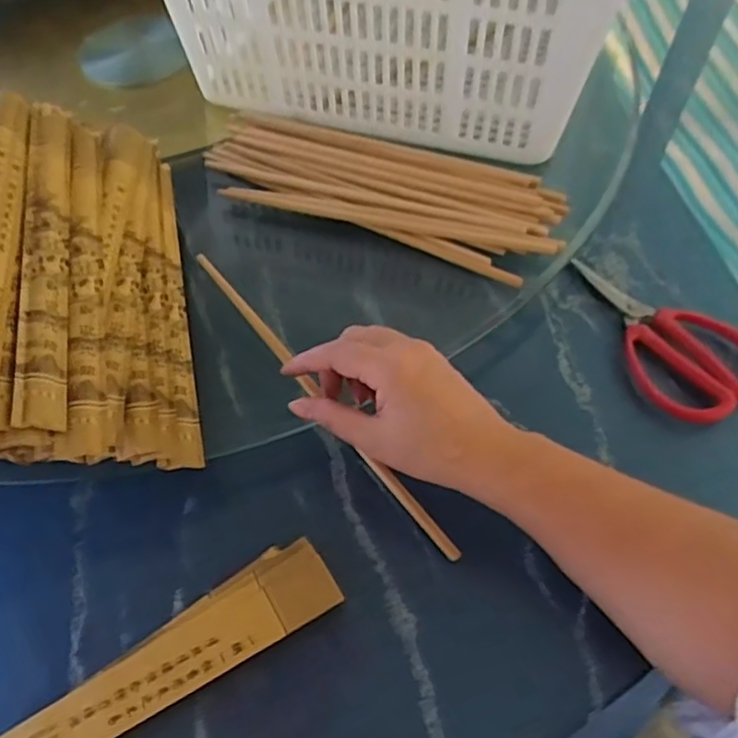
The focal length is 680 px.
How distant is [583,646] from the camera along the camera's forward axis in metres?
0.384

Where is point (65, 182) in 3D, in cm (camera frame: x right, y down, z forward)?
(-21.1, -12.9, 46.4)

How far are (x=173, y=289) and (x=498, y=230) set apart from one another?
0.793ft

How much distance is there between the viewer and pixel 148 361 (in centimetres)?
42.8

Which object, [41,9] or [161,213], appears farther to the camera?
[41,9]

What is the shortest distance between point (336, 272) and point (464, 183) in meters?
0.130

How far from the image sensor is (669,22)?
0.964m

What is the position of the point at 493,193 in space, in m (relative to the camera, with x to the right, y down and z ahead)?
(0.093, -0.132, 0.528)

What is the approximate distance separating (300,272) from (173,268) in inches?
5.49

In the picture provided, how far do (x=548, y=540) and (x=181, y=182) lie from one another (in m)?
0.409

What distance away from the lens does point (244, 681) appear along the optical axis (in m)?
0.369

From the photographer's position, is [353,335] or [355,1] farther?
[355,1]

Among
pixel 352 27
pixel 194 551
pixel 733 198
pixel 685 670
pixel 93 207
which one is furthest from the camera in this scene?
pixel 733 198

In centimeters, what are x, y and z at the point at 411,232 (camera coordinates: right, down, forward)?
(3.2, -10.4, 52.7)

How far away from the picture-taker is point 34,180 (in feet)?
1.484

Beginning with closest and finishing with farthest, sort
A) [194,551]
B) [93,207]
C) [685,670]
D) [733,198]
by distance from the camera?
[685,670] < [194,551] < [93,207] < [733,198]

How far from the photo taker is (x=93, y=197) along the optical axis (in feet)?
1.535

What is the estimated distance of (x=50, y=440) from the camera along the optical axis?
14.40 inches

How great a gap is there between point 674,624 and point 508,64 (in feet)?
1.266

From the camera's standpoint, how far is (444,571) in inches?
15.96

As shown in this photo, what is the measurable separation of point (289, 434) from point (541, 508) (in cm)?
18.0

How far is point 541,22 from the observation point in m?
0.473
